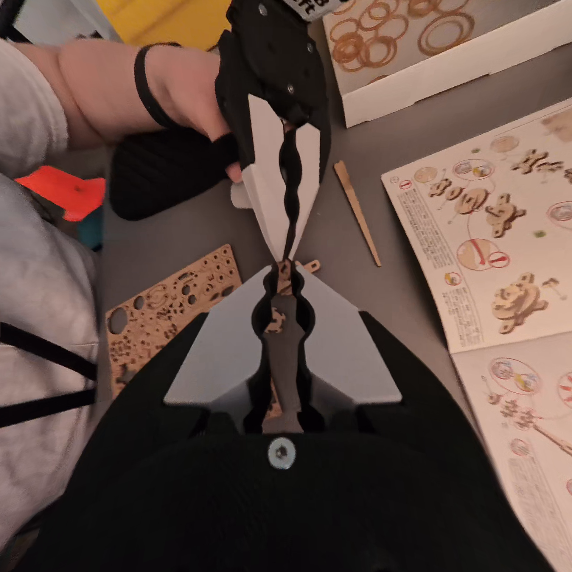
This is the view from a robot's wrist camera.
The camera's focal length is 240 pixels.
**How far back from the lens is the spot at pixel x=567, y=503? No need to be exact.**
0.13m.

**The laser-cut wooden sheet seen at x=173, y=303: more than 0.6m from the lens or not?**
No.

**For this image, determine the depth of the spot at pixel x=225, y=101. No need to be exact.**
0.14m.

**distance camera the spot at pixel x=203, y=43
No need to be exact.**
0.31m.

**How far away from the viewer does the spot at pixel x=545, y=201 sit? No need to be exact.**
0.15m.

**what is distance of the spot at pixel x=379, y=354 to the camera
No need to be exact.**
0.08m.

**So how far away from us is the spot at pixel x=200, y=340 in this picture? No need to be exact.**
0.08m.

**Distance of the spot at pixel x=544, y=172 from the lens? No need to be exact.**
0.15m.

